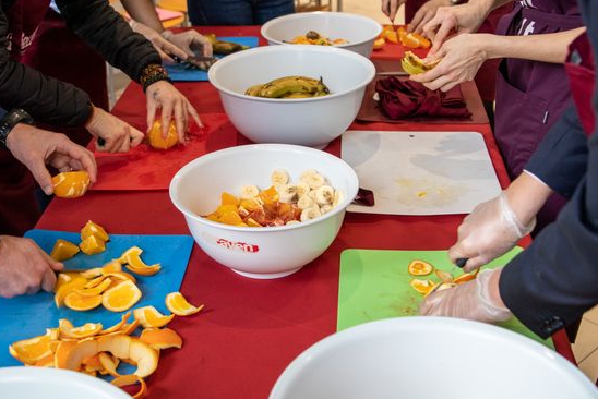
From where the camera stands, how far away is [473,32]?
176cm

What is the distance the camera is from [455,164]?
53.8 inches

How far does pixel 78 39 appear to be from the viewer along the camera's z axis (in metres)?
2.14

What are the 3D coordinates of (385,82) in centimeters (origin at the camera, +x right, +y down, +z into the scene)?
(24, -32, 168)

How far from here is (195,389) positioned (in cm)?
83

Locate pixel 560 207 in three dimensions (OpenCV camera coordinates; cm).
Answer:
(50, 2, 120)

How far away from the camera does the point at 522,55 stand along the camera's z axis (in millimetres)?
1275

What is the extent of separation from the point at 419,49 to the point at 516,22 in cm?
57

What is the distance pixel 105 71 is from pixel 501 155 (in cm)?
160

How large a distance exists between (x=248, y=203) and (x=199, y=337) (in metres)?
0.29

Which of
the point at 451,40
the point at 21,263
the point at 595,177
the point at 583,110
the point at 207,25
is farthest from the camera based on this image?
the point at 207,25

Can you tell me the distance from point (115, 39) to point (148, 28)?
1.07 feet

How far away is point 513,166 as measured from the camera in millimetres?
1393

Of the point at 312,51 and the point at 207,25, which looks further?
the point at 207,25

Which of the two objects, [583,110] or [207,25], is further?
[207,25]

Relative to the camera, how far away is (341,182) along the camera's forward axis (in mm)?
1115

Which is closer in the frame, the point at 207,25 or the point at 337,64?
the point at 337,64

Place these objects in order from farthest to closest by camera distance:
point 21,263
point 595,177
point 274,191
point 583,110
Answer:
point 274,191 > point 21,263 > point 583,110 > point 595,177

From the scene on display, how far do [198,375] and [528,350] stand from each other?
427 millimetres

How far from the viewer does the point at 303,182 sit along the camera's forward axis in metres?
1.15

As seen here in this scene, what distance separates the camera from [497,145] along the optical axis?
1462 mm

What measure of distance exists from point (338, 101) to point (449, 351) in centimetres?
69

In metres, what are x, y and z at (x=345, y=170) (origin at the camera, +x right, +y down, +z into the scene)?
(0.08, -0.05, 1.11)
